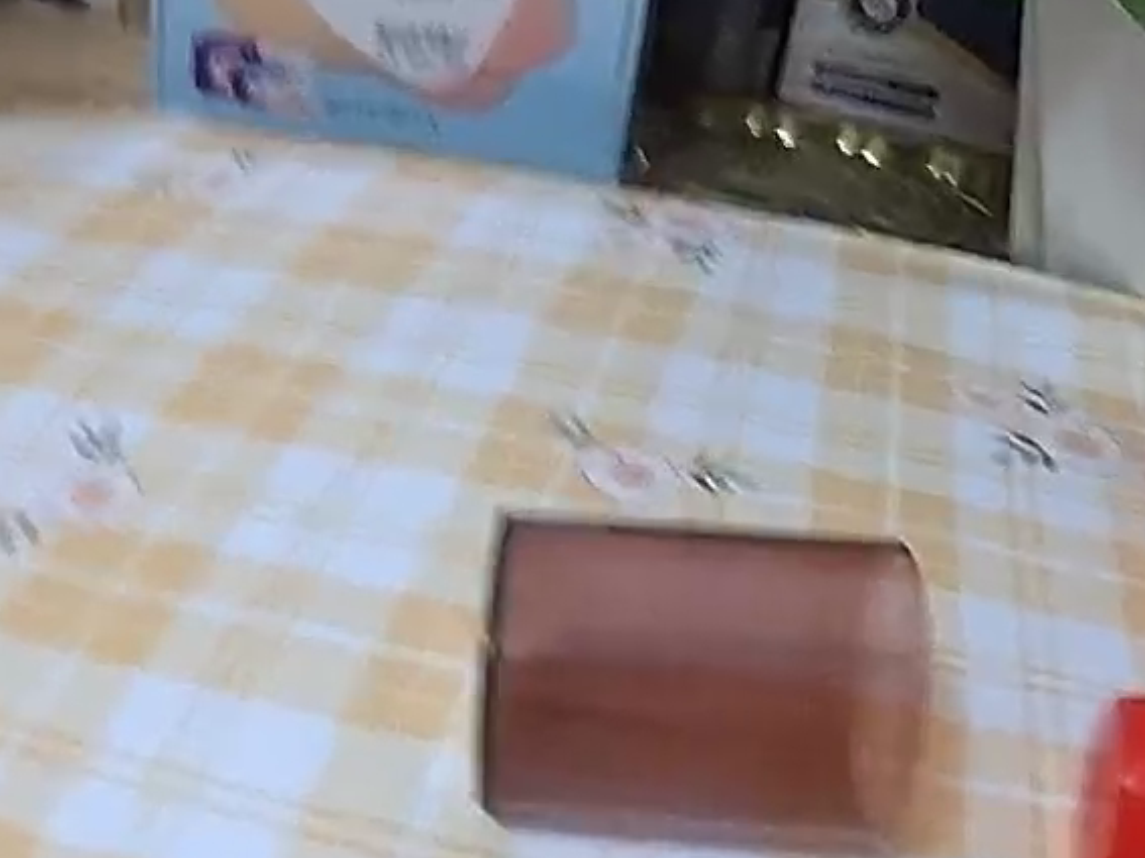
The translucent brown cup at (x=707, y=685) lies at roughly 25.0 centimeters from the camera.
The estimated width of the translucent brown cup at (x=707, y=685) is 9.2 centimeters.
